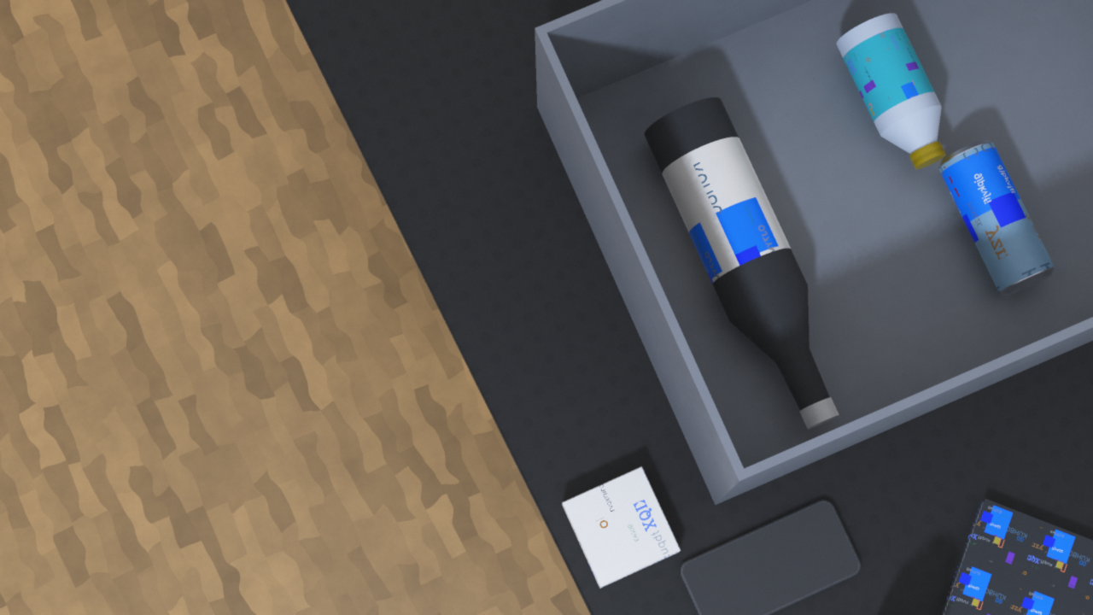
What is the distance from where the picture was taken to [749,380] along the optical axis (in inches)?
66.19

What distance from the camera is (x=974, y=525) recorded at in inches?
65.20

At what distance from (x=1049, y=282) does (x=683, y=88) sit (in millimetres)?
376

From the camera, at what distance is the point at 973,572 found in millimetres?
1636

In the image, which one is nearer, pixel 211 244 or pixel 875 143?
pixel 875 143

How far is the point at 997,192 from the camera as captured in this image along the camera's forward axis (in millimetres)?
1658

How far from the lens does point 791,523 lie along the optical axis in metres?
1.652

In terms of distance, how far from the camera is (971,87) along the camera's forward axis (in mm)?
1732

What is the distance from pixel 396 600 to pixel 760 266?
0.915 meters

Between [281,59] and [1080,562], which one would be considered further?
[281,59]

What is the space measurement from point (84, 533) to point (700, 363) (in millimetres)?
1026

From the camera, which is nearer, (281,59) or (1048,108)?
(1048,108)

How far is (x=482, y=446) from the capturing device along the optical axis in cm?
239.0

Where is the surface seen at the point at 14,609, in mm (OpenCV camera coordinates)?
(-670, 380, 2355)

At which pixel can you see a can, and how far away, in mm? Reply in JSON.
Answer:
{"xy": [996, 218], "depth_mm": 1655}

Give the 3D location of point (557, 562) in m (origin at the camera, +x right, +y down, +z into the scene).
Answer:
(0.013, 0.322, 2.362)

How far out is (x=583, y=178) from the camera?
1615 mm

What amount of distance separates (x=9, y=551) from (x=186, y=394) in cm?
29.5
